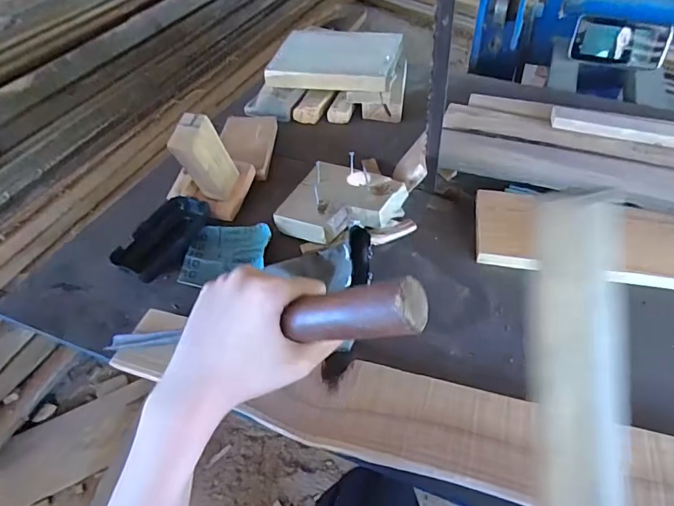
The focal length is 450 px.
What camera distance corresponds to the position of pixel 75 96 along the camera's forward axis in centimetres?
135.0

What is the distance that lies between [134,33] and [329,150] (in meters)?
1.211

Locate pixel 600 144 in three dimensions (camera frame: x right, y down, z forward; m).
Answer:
(0.338, -0.139, 0.551)

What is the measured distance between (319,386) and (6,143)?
1.247 meters

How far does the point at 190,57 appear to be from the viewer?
5.223ft

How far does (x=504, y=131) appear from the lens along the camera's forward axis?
1.913ft

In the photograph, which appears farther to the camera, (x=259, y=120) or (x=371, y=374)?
(x=259, y=120)

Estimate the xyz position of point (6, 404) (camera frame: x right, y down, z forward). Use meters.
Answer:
(-0.741, 0.343, 1.083)

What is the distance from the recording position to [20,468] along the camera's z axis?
3.529ft

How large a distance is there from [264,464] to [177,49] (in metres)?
1.314

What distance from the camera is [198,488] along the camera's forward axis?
1051 mm

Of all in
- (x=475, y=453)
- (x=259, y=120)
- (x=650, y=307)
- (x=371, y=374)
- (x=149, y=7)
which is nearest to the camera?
(x=475, y=453)

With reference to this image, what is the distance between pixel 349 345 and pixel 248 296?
153 mm

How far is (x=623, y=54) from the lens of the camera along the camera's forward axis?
0.748 metres

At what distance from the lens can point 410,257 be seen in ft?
1.558

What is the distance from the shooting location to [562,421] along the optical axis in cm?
17.4

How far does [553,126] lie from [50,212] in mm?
1206

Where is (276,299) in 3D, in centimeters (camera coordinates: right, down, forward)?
(-3.5, 2.7, 27.1)

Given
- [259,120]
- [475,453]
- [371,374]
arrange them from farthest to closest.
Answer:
1. [259,120]
2. [371,374]
3. [475,453]

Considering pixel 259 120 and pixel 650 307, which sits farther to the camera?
pixel 259 120

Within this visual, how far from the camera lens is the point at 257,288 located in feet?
0.885

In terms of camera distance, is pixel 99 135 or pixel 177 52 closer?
pixel 99 135

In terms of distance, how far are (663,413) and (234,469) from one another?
3.035ft
